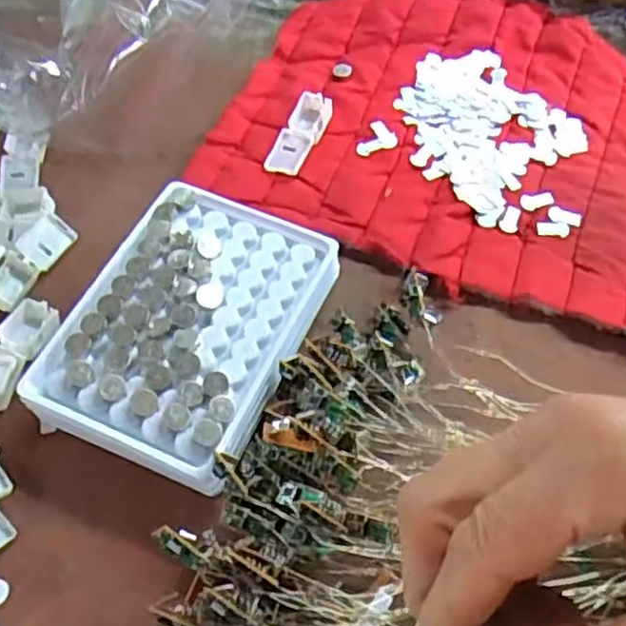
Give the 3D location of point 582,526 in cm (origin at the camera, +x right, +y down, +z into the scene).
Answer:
(6.3, 5.0, 16.4)

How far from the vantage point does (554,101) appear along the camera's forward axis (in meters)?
0.426

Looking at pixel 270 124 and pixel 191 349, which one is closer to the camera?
pixel 191 349

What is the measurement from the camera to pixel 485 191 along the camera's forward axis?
0.389 meters

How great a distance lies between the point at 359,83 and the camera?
0.439 meters

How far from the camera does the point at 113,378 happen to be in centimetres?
31.6

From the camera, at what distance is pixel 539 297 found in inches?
13.97

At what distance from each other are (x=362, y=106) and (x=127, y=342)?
206 mm

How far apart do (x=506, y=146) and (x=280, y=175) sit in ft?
0.424

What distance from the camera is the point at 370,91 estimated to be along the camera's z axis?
1.430 ft

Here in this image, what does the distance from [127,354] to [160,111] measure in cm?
18.1

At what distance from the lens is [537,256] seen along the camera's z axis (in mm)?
370

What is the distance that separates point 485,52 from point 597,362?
0.208m

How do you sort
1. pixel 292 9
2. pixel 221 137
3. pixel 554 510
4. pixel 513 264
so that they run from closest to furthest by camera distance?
pixel 554 510 → pixel 513 264 → pixel 221 137 → pixel 292 9

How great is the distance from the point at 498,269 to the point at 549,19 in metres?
0.195

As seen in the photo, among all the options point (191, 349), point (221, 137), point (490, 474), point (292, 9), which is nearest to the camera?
point (490, 474)

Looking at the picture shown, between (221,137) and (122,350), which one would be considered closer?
(122,350)

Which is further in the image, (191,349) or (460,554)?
(191,349)

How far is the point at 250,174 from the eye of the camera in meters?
0.402

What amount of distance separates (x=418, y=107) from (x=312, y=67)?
0.237 feet

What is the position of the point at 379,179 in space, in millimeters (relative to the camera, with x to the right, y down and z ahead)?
(37, -74, 400)

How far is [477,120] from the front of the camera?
1.368ft

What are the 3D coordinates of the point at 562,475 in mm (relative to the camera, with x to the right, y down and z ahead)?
(60, 39, 168)
